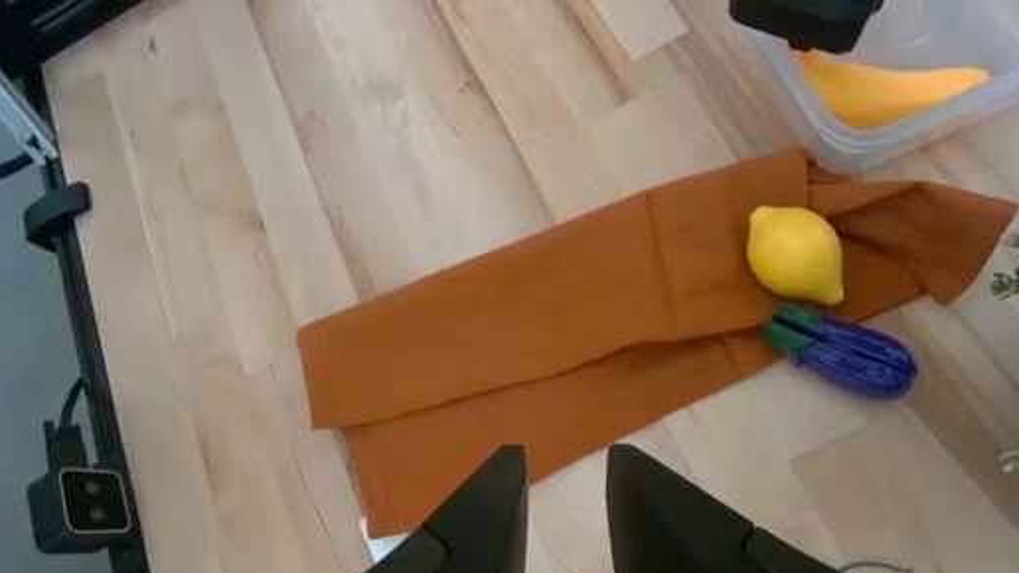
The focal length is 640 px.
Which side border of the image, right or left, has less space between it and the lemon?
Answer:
right
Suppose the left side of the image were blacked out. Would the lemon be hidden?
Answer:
no
